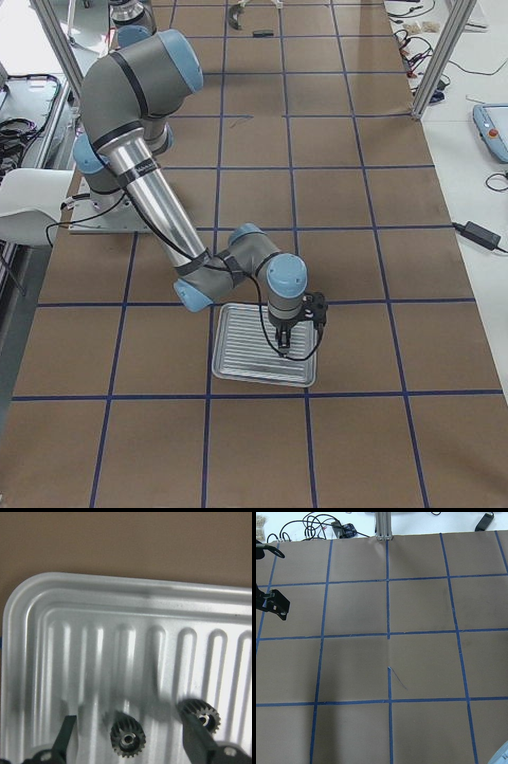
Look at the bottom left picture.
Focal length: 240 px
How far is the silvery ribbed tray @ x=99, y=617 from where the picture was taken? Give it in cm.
15.1 cm
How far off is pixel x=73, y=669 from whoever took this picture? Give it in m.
0.153 m
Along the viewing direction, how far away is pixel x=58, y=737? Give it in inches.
4.9 in
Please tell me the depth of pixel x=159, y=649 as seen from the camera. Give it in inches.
6.3 in
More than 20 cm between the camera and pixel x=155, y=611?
no
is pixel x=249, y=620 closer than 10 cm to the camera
no
